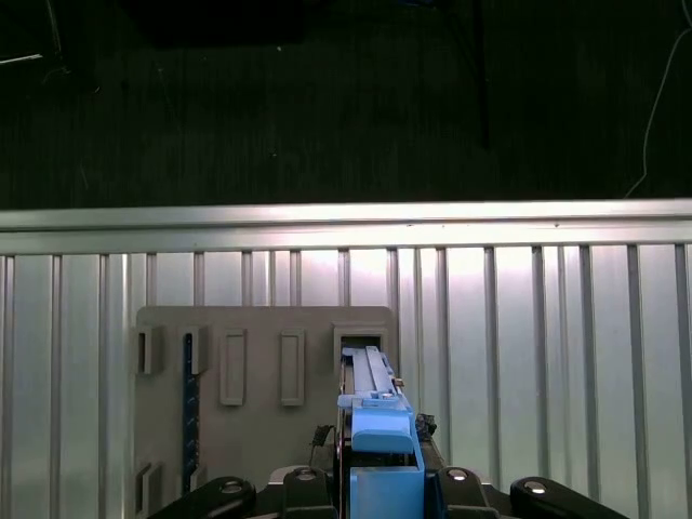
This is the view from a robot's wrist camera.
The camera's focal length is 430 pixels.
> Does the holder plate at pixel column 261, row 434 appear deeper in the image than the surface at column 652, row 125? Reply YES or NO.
NO
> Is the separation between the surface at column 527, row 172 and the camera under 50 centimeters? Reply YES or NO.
NO
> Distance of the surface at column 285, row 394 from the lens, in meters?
approx. 0.328 meters
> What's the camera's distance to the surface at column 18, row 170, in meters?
approx. 1.185 meters
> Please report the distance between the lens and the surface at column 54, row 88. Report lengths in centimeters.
approx. 119.1 centimeters
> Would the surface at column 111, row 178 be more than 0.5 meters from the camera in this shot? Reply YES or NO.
YES
